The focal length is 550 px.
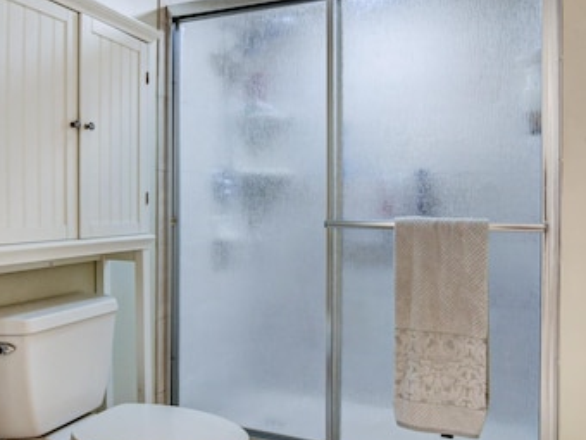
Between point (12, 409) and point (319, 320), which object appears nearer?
point (12, 409)

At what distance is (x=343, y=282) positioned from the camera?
6.94ft

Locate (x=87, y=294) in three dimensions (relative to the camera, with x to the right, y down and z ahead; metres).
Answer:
(-0.71, 0.25, 1.89)

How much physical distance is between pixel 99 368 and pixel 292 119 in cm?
115

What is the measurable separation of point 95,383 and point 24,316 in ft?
1.21

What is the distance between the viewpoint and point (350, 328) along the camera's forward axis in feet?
6.94

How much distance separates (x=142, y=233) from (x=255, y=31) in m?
0.96

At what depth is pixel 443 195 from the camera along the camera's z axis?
195 centimetres

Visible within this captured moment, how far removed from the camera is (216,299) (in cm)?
236

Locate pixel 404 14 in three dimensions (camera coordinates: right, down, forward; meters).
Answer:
(0.40, -0.75, 1.98)

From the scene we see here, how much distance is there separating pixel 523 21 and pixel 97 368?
5.91 ft

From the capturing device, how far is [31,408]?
1.50m

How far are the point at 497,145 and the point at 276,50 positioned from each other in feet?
3.07

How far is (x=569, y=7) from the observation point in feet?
5.80

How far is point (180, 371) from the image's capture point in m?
2.40

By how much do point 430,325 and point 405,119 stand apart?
73 cm

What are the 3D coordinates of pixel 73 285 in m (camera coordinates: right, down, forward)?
(-0.78, 0.23, 1.92)

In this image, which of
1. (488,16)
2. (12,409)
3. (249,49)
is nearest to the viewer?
(12,409)

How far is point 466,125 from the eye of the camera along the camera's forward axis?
6.28ft

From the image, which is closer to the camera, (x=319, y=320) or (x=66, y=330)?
(x=66, y=330)

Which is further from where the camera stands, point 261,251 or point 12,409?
point 261,251

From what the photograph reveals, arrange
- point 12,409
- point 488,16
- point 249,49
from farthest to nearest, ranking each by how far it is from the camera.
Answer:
1. point 249,49
2. point 488,16
3. point 12,409

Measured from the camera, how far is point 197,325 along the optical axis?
2.39 meters
